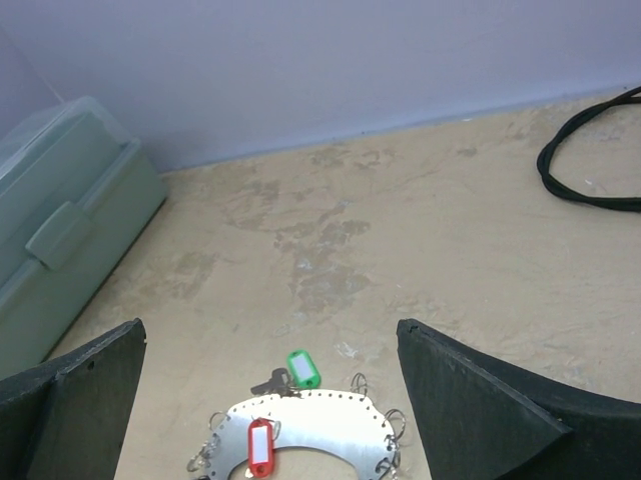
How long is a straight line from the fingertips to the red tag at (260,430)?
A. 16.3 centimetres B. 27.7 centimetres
B
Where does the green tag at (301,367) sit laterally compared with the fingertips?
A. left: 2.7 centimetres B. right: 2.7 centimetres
B
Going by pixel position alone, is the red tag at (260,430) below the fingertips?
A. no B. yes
B
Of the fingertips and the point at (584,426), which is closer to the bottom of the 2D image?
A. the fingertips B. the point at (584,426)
B
